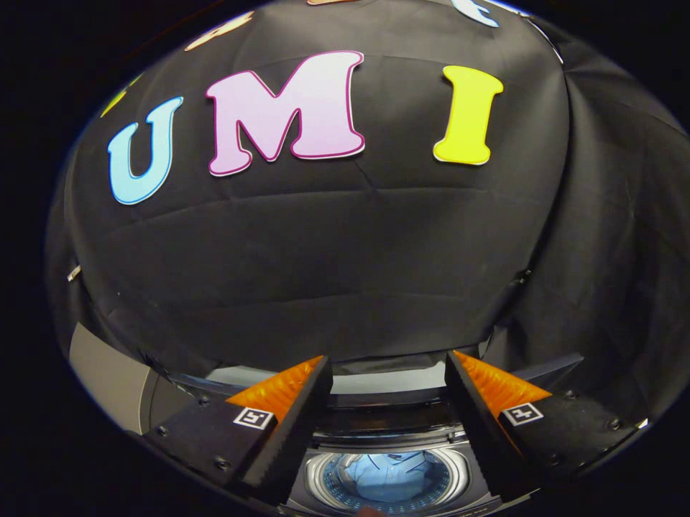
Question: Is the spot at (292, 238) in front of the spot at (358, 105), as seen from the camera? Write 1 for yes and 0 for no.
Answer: 0

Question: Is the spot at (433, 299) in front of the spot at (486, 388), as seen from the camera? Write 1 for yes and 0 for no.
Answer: 0

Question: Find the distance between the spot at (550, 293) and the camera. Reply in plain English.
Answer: About 516 mm.

